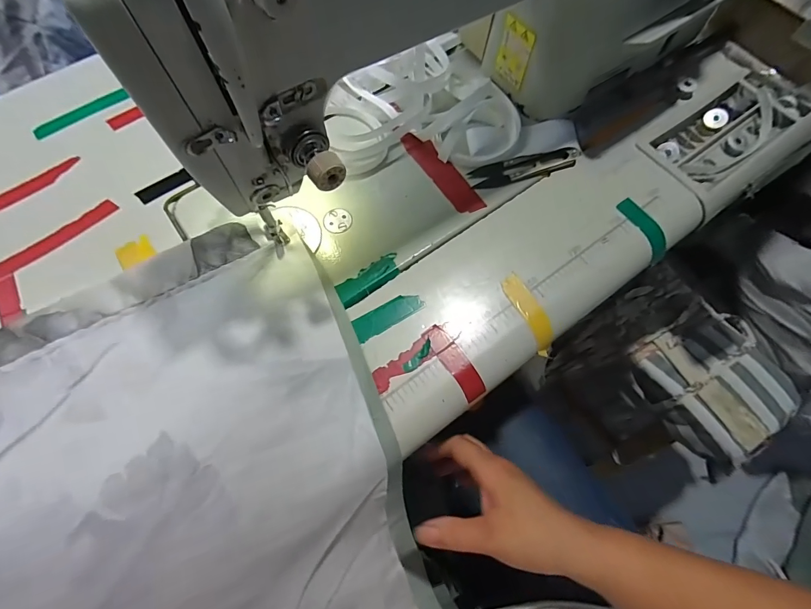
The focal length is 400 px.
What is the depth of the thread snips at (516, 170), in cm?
36.3
